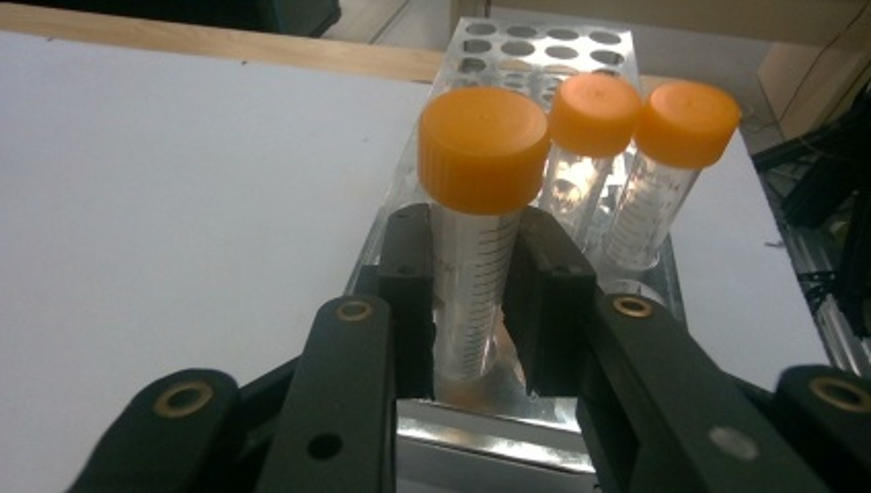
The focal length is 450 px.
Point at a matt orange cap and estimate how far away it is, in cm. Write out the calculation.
Pixel: (596, 101)
Endpoints: (553, 101), (633, 128)
Size in pixels = √((633 - 553)² + (128 - 101)²) = 84 px
True size ≈ 1.9 cm
Distance from the camera = focal length · true size / size in pixels = 450 · 1.9 / 84 = 10.2 cm
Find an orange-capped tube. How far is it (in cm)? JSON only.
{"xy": [481, 128], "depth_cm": 6.3}
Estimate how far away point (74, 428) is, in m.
0.18
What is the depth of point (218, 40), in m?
0.46
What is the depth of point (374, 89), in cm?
35.6
